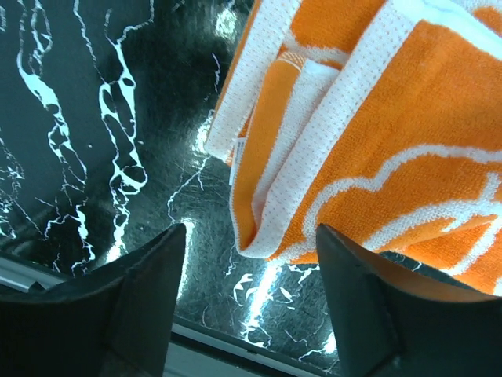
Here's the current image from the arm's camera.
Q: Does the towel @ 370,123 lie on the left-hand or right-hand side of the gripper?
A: right
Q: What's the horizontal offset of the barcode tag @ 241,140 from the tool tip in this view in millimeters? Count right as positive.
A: -5
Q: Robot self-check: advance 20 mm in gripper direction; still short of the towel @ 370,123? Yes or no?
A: yes
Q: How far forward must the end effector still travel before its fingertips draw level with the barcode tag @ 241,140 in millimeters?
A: 44
